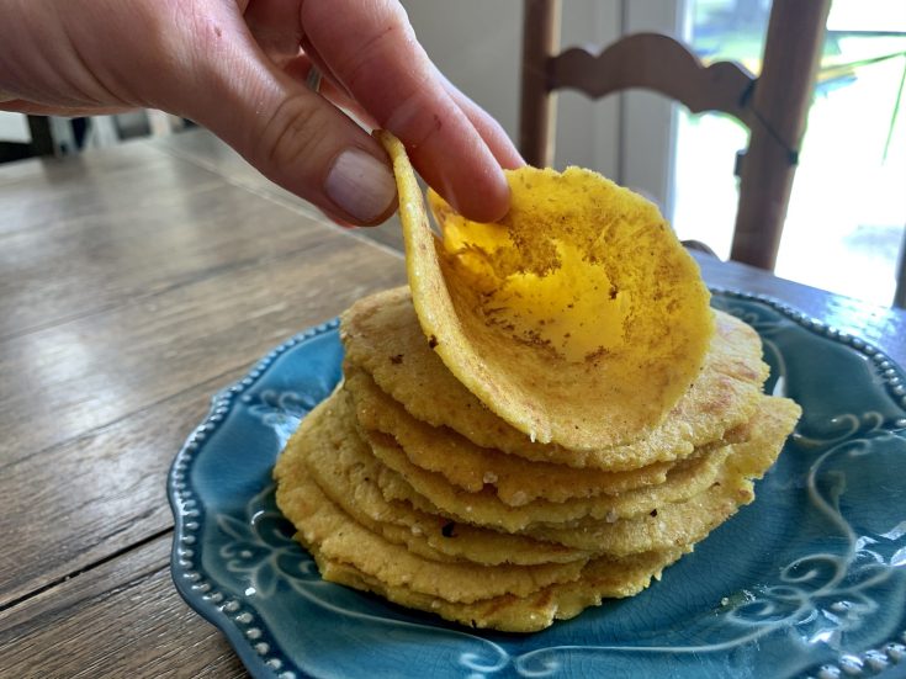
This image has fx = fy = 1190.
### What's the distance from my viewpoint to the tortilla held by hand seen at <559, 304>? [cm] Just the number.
33.1

